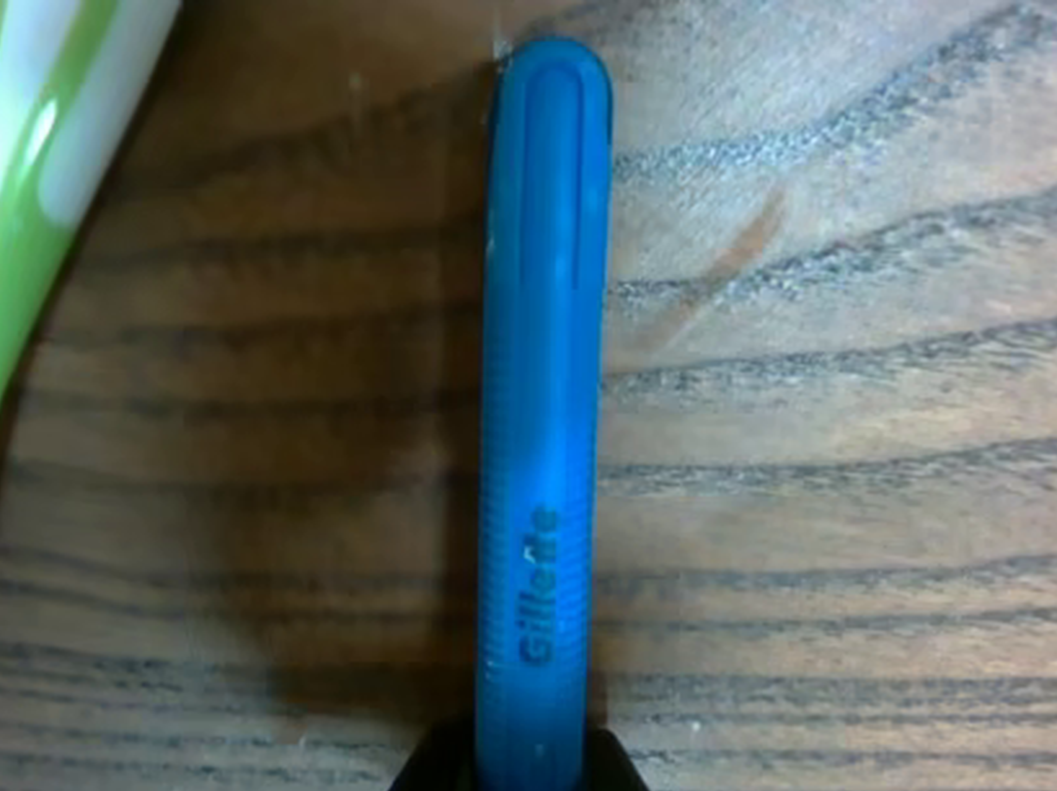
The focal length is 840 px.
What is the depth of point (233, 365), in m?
0.08
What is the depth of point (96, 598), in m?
0.09
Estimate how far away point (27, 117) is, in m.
0.07
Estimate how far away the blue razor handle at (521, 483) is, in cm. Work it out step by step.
Real size ≈ 1.0 cm
Edge pixels: (481, 482), (592, 487)
Size in the image = √((592 - 481)² + (487 - 482)²) = 111 px
Distance from the camera = focal length · real size / size in the image = 840 · 1.0 / 111 = 7.6 cm
